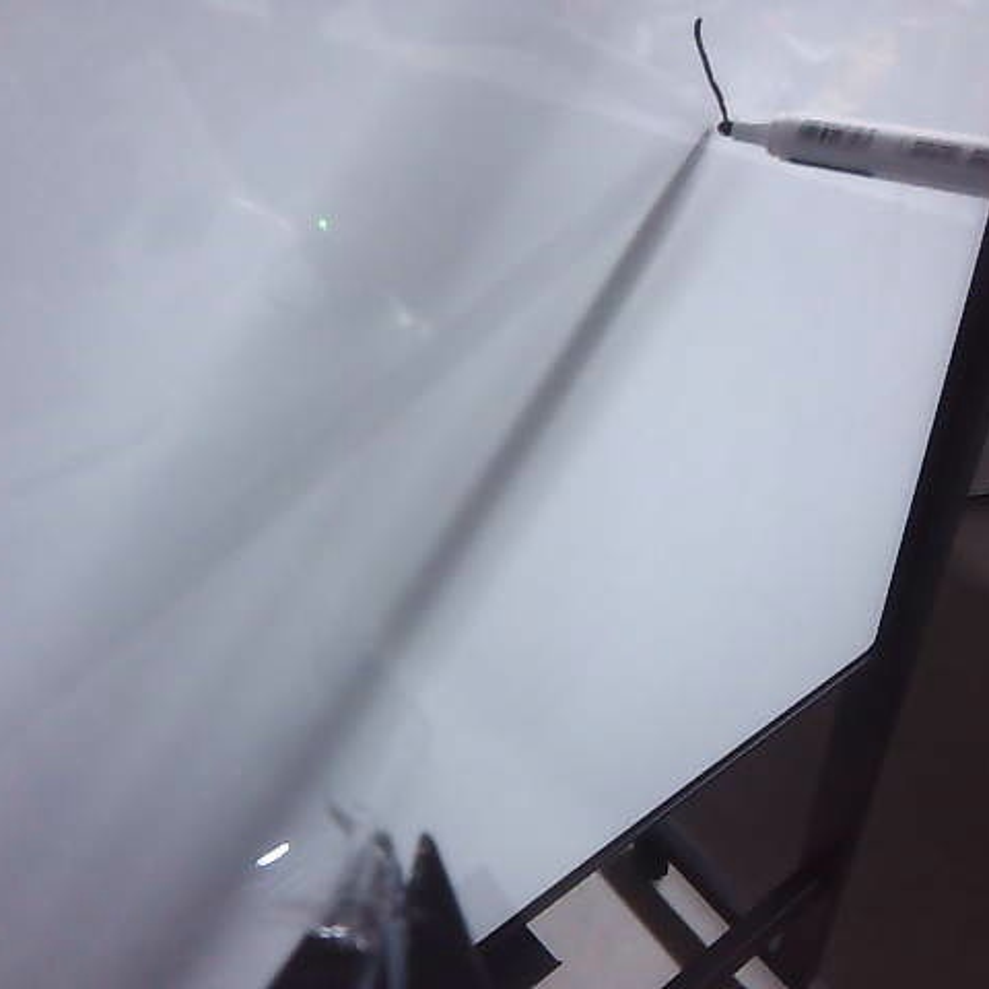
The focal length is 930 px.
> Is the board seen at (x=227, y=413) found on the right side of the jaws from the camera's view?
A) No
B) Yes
A
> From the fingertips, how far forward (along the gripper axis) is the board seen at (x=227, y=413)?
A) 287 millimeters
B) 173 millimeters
B
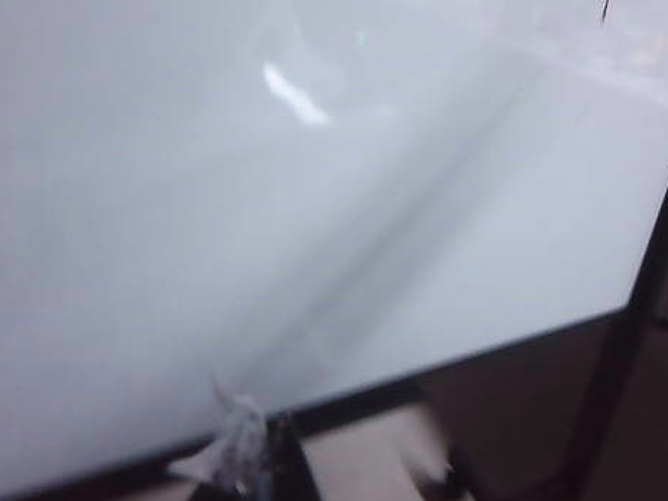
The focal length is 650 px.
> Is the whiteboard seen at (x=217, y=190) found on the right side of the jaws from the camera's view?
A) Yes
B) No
B
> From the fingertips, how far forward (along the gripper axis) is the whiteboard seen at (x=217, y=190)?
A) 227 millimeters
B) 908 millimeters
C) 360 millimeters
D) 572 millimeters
C
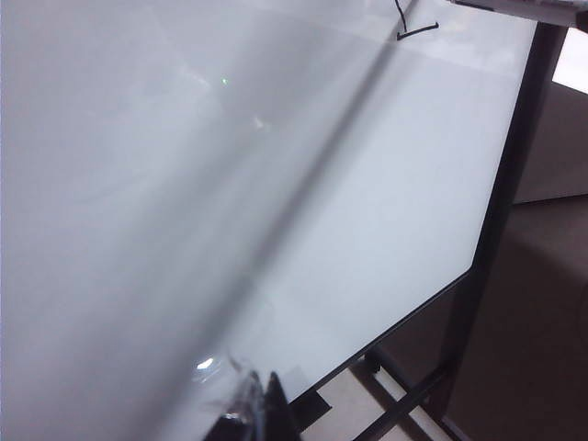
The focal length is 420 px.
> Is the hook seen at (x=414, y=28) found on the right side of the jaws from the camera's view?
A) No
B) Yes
B
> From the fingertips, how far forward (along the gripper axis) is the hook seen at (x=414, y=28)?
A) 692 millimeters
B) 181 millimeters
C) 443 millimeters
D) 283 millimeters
D
